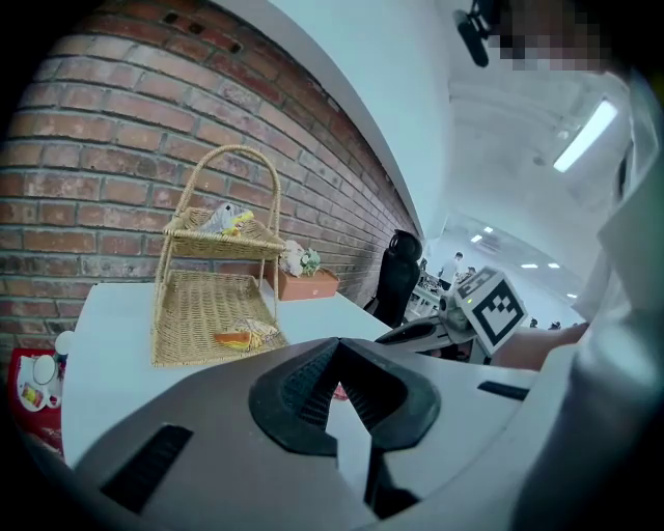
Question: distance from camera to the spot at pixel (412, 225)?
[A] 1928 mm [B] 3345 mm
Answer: A

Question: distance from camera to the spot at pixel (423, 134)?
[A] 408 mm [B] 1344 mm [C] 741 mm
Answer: C

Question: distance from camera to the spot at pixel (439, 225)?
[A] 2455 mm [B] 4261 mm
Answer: A

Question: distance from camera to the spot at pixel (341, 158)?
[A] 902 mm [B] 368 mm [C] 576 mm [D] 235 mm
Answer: C

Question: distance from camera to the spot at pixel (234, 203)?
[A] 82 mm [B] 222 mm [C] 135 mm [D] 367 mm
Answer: D

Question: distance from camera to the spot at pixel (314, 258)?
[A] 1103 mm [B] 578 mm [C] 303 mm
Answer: B

